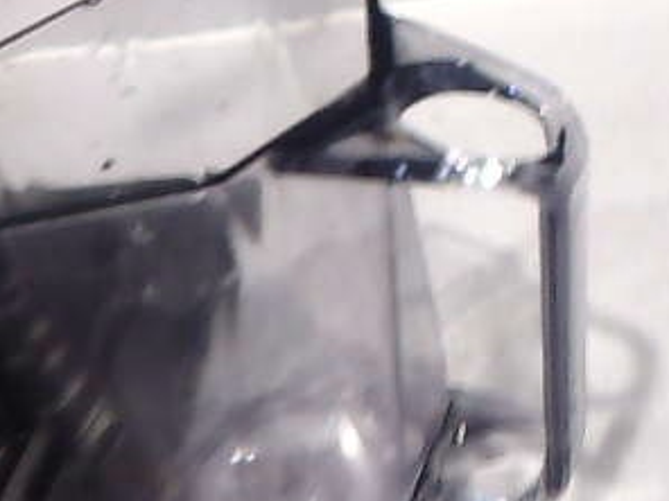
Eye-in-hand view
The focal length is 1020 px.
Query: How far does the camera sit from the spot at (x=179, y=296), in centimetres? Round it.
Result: 15 cm.
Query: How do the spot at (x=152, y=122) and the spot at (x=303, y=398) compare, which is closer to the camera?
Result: The spot at (x=303, y=398).
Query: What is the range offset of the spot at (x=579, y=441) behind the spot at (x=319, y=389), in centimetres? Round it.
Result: 5 cm.
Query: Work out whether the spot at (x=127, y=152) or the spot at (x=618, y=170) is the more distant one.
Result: The spot at (x=618, y=170).
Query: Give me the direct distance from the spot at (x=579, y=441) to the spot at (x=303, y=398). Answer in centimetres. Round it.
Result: 7 cm.
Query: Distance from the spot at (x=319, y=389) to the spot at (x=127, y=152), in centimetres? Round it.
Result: 6 cm.
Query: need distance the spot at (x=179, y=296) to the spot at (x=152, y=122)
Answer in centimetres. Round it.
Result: 6 cm.
